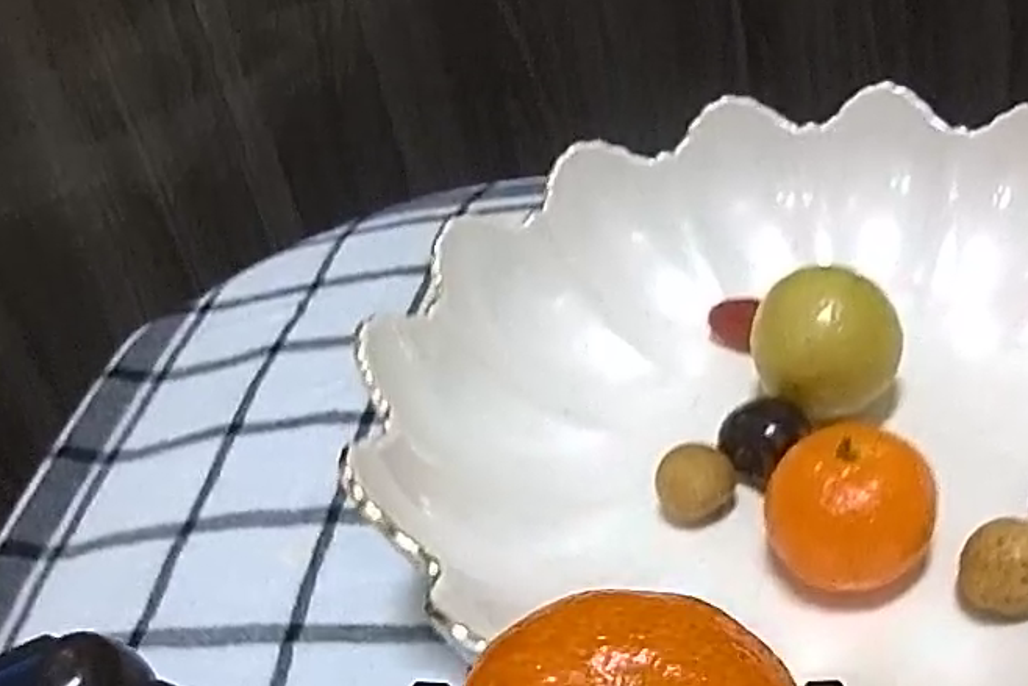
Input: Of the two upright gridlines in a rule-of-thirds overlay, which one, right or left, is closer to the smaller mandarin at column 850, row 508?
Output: right
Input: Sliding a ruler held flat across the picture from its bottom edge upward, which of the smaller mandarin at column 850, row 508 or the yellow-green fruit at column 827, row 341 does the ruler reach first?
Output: the smaller mandarin
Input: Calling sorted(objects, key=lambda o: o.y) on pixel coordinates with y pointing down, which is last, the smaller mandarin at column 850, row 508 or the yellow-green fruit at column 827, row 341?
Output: the smaller mandarin
